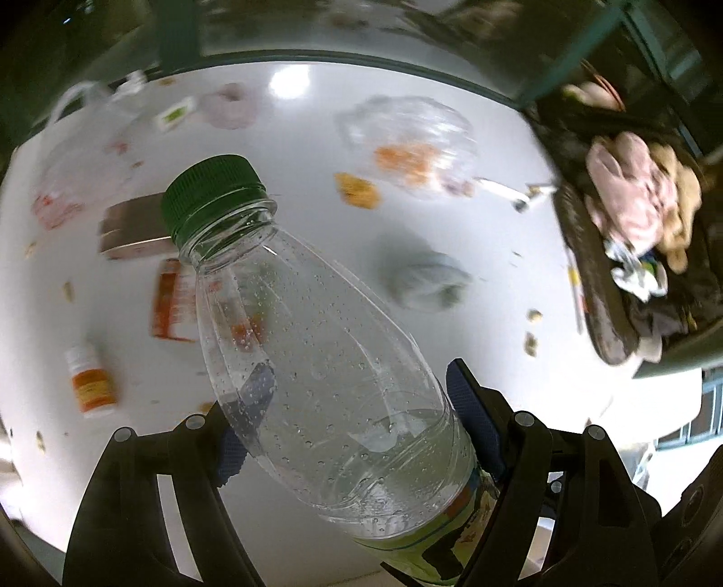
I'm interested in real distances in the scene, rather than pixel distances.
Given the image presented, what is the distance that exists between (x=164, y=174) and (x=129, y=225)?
10.0 cm

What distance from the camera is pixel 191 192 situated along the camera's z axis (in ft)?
0.292

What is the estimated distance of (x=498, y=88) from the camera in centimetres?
52.5

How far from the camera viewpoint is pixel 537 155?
51.9cm

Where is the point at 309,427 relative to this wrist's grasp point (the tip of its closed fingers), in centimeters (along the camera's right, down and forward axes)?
(-1.4, 0.5, -5.5)

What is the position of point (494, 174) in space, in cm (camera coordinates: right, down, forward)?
(24.6, -21.5, 42.6)

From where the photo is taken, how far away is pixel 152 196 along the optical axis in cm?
23.1

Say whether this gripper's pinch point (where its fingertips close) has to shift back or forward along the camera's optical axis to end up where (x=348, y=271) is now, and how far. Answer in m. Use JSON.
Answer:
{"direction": "forward", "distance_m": 0.167}

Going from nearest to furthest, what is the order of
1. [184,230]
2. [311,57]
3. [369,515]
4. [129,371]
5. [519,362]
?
[369,515] < [184,230] < [129,371] < [519,362] < [311,57]

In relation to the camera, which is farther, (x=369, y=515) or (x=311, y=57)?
(x=311, y=57)

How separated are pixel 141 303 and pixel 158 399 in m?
0.102

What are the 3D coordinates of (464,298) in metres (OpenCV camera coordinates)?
(0.132, 0.005, 0.328)

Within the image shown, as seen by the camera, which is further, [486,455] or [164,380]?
[164,380]

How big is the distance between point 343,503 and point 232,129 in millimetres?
422

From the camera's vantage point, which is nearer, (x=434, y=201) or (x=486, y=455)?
(x=486, y=455)

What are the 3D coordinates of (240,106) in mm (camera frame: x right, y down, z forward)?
(-154, -244, 280)

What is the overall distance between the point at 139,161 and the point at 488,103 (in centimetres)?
75.5

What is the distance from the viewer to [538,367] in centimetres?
33.3

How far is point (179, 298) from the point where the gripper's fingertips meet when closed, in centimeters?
21.4

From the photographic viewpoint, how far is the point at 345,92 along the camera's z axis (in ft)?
1.287

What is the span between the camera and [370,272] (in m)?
0.304

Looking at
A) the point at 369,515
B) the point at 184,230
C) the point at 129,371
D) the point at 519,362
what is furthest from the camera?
the point at 519,362

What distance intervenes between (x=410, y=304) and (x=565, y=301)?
1.037 ft

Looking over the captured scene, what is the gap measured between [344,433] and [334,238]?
0.253 m

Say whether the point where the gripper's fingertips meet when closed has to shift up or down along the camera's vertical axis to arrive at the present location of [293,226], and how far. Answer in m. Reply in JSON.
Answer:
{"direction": "up", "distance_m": 0.109}

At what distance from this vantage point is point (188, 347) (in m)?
0.233

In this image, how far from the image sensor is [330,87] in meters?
0.388
